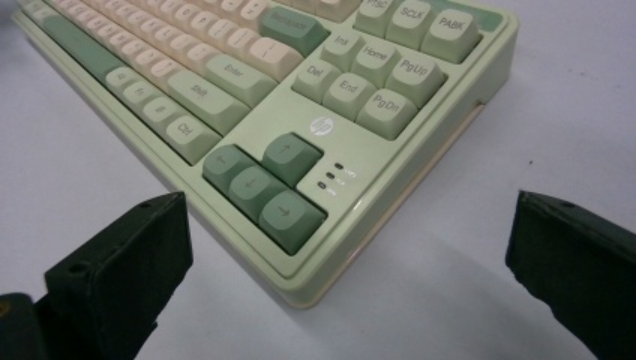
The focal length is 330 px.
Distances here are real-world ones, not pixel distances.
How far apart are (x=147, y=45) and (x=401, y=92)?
0.152m

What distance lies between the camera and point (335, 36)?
15.0 centimetres

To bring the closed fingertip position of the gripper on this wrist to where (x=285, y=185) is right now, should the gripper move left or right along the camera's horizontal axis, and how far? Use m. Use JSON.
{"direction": "left", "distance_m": 0.021}

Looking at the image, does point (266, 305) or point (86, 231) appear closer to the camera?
point (266, 305)

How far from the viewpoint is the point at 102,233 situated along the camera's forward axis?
68 mm

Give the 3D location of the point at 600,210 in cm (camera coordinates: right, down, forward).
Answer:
(10.6, 1.2, 12.1)

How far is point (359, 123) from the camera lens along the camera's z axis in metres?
0.131

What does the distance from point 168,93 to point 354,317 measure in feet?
0.459

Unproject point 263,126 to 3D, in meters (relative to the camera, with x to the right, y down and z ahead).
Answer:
(-0.024, -0.023, 0.144)

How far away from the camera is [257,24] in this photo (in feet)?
0.577

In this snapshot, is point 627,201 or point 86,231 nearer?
point 627,201

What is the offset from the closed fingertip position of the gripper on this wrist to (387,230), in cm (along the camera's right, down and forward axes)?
(2.0, 1.4, 2.0)

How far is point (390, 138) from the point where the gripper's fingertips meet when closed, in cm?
3.2

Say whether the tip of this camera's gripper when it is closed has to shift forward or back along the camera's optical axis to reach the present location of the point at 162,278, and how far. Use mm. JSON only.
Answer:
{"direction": "back", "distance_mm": 35}

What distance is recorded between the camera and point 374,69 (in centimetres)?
13.5

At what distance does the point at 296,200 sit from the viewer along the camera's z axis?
0.376 feet

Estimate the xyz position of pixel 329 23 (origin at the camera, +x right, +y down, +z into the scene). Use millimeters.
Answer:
(6, -81, 167)

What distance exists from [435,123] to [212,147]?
0.312 ft

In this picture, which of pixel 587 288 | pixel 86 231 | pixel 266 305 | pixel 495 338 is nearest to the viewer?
pixel 587 288

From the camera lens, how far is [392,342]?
111mm

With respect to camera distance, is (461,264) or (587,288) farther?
(461,264)

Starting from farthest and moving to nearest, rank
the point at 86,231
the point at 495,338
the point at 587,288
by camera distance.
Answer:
the point at 86,231, the point at 495,338, the point at 587,288

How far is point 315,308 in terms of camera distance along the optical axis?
0.122m

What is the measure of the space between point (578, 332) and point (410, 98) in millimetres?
91

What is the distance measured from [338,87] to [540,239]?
9.2 centimetres

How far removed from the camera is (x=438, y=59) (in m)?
0.139

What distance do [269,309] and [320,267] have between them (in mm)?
31
